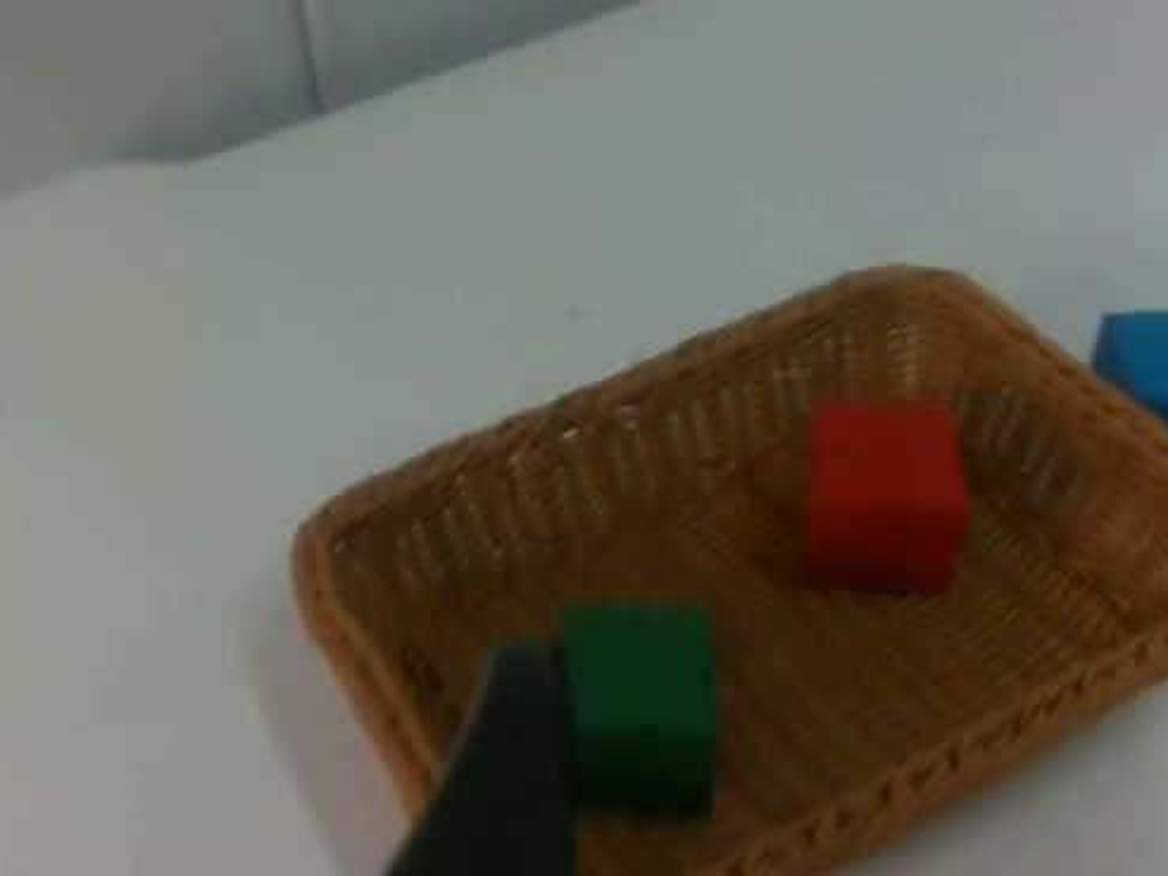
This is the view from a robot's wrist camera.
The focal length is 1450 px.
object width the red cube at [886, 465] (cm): 5.2
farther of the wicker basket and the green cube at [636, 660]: wicker basket
